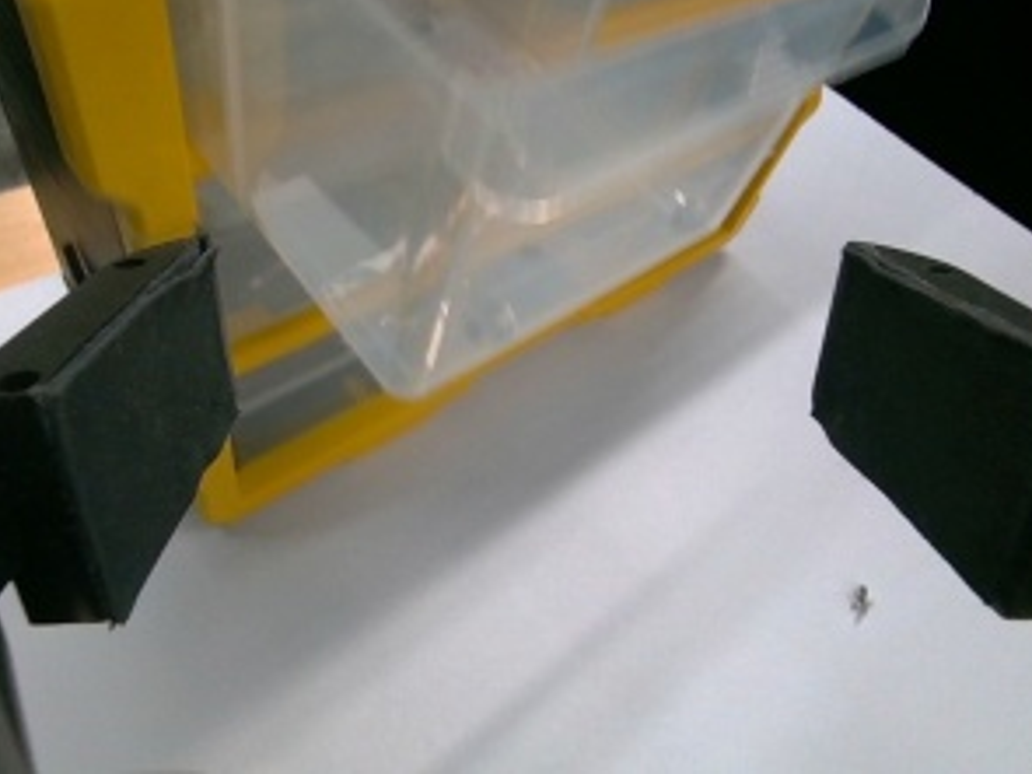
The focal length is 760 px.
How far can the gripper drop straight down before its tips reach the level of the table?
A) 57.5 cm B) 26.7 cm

B

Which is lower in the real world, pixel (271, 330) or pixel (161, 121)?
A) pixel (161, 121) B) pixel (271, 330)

B

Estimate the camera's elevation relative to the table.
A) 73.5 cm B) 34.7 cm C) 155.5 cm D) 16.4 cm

B

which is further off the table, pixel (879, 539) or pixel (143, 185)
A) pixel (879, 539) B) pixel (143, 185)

B

